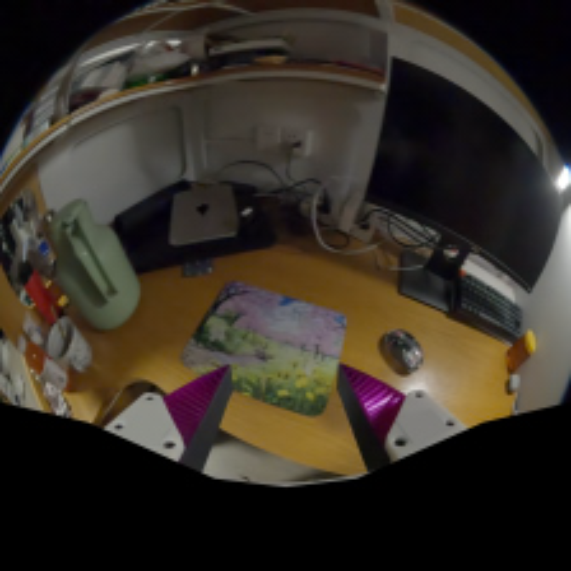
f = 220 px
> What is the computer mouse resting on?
The wooden desk
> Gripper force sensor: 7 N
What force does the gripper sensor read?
7 N
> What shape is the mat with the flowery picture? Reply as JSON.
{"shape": "rectangle with rounded corners"}
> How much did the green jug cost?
Can't tell from the photo
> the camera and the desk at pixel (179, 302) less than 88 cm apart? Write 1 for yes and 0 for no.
1
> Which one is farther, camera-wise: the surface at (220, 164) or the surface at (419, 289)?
The surface at (220, 164) is further away.
